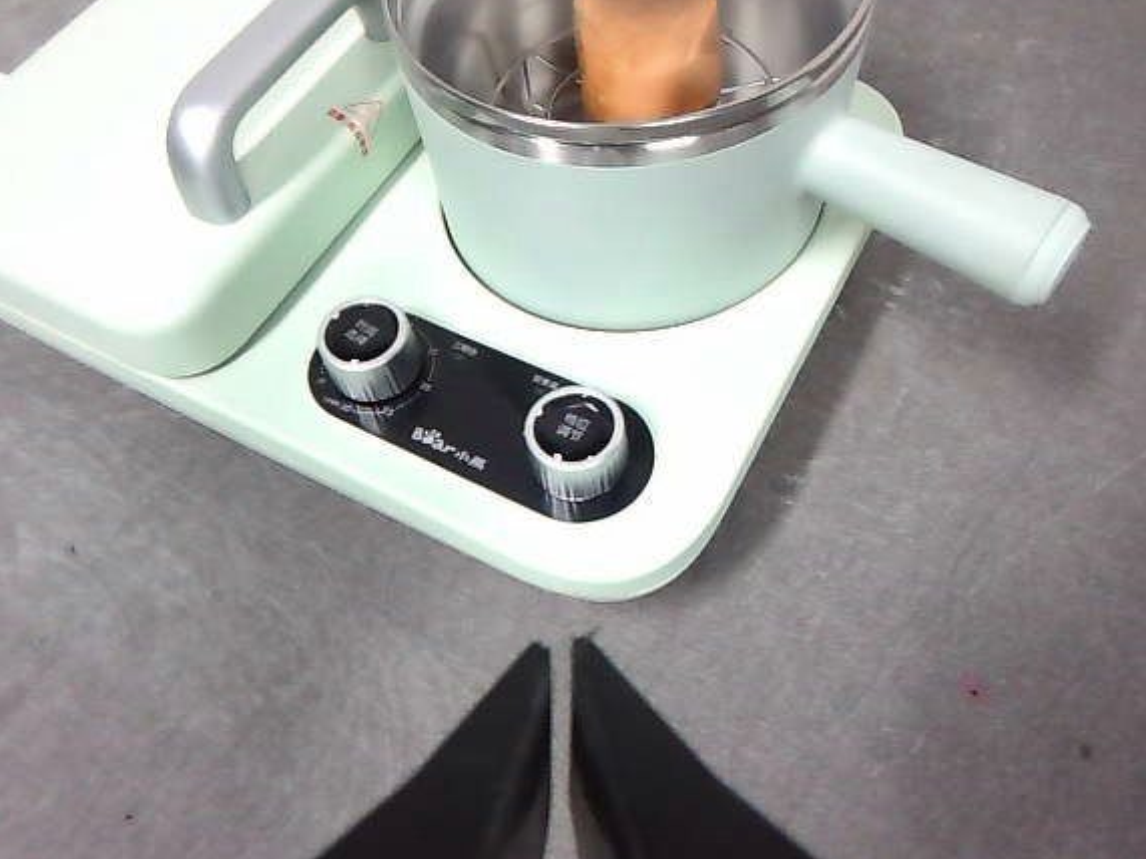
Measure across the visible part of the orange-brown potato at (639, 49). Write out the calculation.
Physical size ≈ 4.8 cm
Edge pixels: (577, 49), (721, 49)
Apparent size = 721 − 577 = 144 px
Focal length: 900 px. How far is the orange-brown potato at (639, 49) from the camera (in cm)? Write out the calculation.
Depth = focal length × physical size ÷ apparent size = 900 × 4.8 ÷ 144 = 30.0 cm
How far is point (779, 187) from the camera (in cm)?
29.1
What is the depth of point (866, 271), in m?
0.407
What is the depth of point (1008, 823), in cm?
29.1
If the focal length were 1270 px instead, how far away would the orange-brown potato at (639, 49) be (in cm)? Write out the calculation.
Depth = focal length × physical size ÷ apparent size = 1270 × 4.8 ÷ 144 = 42.3 cm
